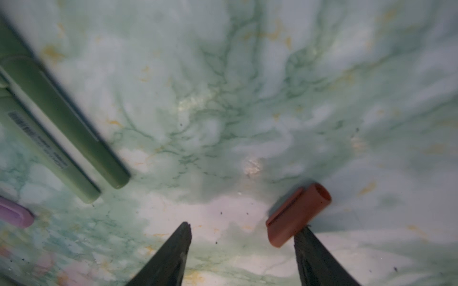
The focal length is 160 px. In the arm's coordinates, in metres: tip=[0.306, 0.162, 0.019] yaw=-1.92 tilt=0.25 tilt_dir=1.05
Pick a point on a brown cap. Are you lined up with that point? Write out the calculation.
Brown cap: pixel (298, 214)
Spot straight below the gripper: (243, 217)
Offset right in the image ≈ 0.030 m
Offset up in the image ≈ 0.019 m
Image right, in the arm's axes = (cos(yaw), sin(yaw)) = (cos(-1.92), sin(-1.92)) = (-0.342, -0.940)
Image up, in the arm's axes = (-sin(yaw), cos(yaw)) = (0.940, -0.342)
Move = offset right × image right + offset up × image up = 0.030 × (-0.342, -0.940) + 0.019 × (0.940, -0.342) = (0.008, -0.035) m
New position = tip + move = (0.306, 0.162) + (0.008, -0.035) = (0.314, 0.127) m
Length of the move = √(0.008² + (-0.035)²) = 0.036 m
Lined up (within 0.02 m)? 0.036 ≥ 0.02, so no
